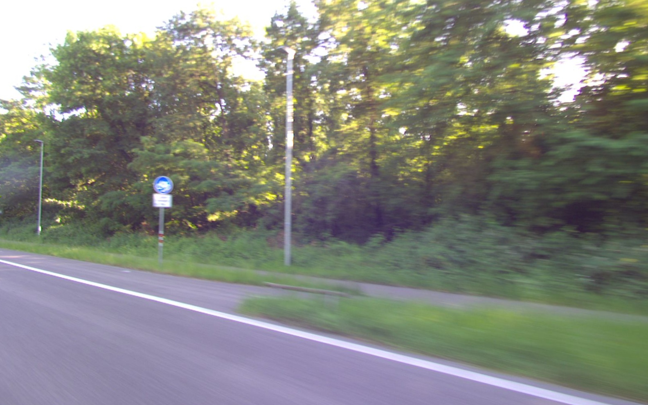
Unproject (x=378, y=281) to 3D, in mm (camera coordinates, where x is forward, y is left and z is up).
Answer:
(12602, -1658, -2351)

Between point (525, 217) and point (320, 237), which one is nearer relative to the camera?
point (525, 217)

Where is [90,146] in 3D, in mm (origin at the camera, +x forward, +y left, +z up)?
(28918, 17026, 3951)

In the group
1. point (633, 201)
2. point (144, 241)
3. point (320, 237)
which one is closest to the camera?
point (633, 201)

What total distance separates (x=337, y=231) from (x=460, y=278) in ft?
36.0

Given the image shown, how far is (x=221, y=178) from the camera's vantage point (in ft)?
76.8

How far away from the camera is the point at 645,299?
30.1ft

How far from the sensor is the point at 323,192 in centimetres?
1867

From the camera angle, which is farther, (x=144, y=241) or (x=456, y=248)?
(x=144, y=241)

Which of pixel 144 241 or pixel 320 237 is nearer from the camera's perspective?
pixel 320 237

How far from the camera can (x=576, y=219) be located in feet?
47.6

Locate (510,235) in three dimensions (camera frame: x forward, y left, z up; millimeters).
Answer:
(11658, -5178, -898)

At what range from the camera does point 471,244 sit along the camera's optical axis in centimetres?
1232

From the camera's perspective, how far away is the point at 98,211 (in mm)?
28701

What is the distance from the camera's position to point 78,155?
25.6 m

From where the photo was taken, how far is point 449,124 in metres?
12.4

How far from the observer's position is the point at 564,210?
41.1 feet

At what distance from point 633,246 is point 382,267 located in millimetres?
6742

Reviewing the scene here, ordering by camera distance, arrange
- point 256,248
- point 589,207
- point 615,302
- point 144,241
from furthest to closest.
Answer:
point 144,241 > point 256,248 > point 589,207 > point 615,302

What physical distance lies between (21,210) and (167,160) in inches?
1091

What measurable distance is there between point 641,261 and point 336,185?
10.6 m

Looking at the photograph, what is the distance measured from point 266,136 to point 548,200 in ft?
46.3

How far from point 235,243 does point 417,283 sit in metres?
10.4
